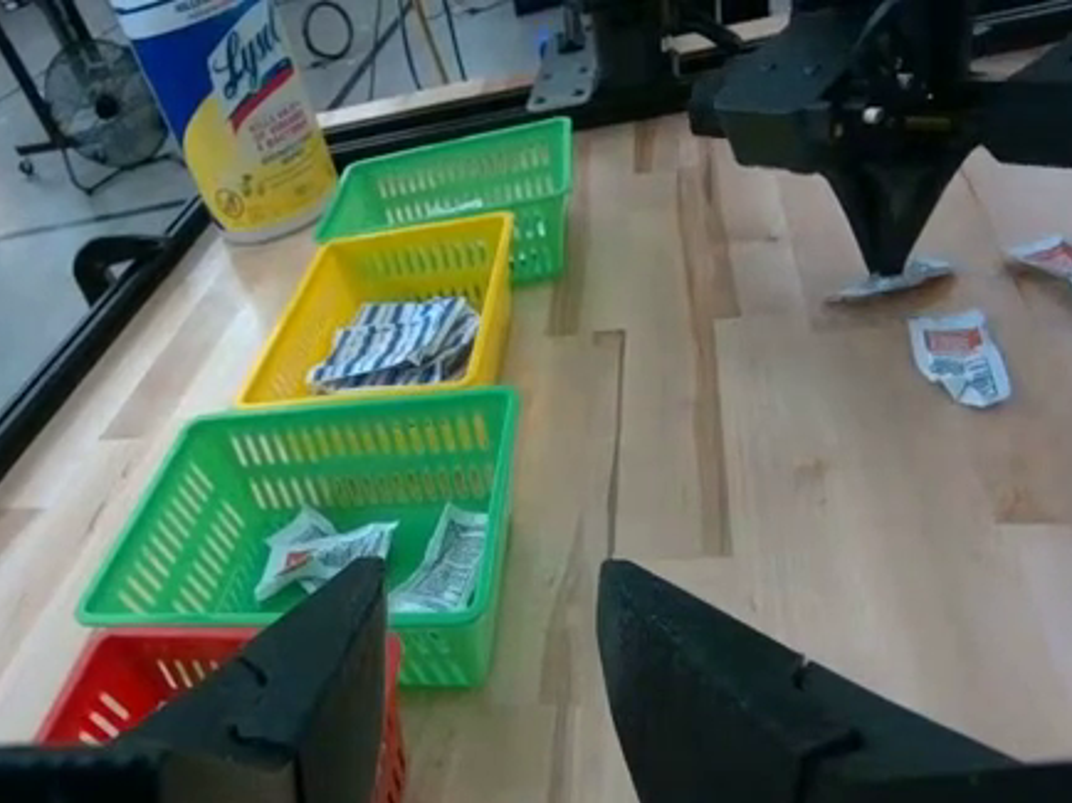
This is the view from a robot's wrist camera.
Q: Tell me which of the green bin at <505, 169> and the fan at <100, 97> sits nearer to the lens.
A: green bin
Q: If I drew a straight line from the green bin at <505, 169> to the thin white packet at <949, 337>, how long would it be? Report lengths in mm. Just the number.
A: 292
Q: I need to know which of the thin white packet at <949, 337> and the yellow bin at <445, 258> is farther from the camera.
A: yellow bin
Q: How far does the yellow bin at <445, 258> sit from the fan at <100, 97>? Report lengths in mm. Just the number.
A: 3760
